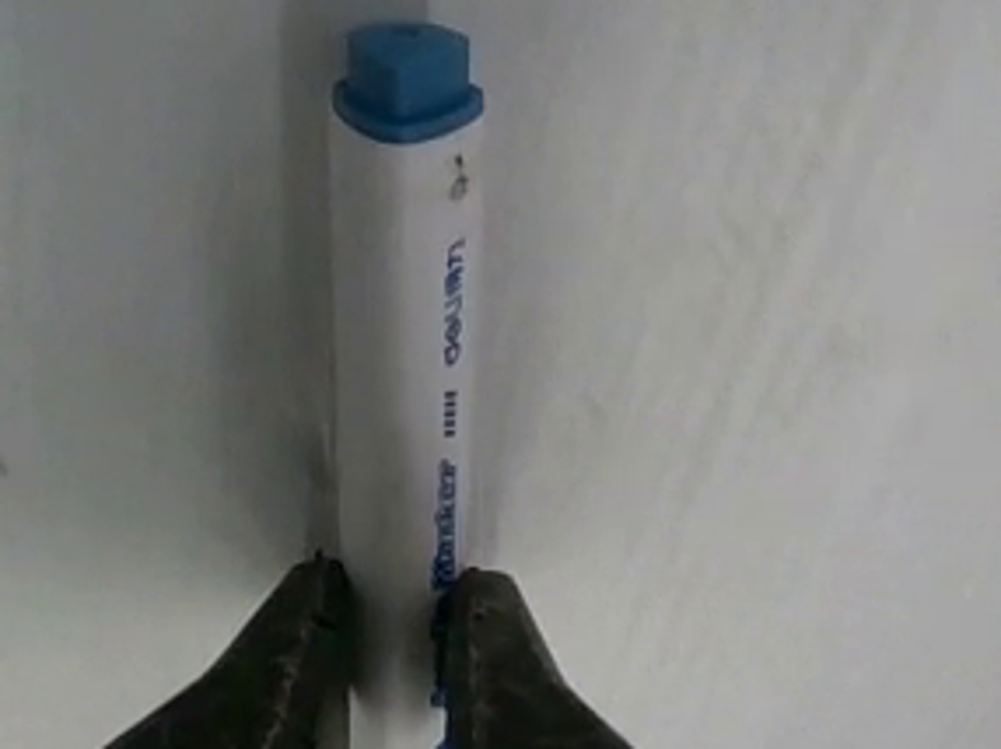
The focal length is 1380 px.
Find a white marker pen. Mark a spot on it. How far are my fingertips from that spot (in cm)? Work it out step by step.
Where the fingertips would meet: at (407, 598), depth ≈ 14.9 cm
White marker pen: at (407, 113), depth ≈ 11.1 cm
Forward = object depth - fingertip depth = 11.1 - 14.9 = -3.8 cm
Right of the fingertips ≈ 0.1 cm
Down from the fingertips ≈ -4.3 cm
Total distance = √(forward² + right² + down²) = √((-3.8)² + 0.1² + (-4.3)²) = 5.7 cm
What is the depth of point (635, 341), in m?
0.142
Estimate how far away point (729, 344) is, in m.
0.144
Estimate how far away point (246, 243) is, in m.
0.129
